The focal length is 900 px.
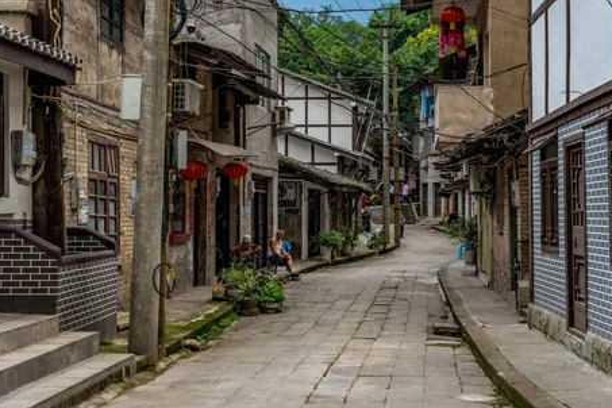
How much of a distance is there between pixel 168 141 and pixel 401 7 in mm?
10832

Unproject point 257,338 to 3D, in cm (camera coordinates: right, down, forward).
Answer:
(-73, 202, 1355)

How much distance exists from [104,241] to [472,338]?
519 centimetres

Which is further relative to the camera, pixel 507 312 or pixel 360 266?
pixel 360 266

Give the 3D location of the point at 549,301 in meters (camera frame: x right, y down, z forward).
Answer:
(3.38, 1.36, 12.41)

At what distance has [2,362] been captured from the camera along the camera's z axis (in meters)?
7.86

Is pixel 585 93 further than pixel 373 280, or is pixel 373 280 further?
pixel 373 280

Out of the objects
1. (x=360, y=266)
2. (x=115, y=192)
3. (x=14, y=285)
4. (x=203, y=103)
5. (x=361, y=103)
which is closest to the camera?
(x=14, y=285)

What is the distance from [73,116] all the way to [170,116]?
77.1 inches

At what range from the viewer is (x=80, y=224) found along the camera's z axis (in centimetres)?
1277

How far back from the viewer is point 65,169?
11769mm

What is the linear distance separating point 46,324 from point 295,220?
23.5 m

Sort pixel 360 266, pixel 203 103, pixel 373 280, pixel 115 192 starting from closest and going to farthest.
1. pixel 115 192
2. pixel 203 103
3. pixel 373 280
4. pixel 360 266

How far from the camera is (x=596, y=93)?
9.61 metres

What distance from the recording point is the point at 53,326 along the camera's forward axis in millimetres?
9551

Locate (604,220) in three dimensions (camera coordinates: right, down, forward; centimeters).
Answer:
(324, 18, 965)

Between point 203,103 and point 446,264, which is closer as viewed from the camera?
point 203,103

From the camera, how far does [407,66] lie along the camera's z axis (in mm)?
49140

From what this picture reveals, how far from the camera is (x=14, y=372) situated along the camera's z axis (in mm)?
7722

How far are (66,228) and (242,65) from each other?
9483 millimetres

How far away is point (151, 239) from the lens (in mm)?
10533

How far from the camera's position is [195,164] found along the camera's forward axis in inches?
699

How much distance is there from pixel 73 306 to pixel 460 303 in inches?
364
